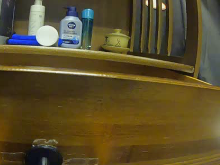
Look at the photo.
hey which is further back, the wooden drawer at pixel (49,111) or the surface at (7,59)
The surface at (7,59)
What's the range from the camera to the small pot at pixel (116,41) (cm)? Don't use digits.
Fifty-three centimetres
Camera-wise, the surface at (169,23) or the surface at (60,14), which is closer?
The surface at (169,23)
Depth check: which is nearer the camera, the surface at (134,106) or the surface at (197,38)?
The surface at (134,106)
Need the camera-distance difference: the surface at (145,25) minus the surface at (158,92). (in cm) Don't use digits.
Forty centimetres
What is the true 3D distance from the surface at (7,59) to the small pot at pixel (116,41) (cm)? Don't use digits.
Thirty-four centimetres
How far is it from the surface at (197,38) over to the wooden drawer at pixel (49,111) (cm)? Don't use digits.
Thirty-one centimetres
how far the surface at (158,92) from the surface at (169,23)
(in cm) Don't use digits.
Thirty-four centimetres
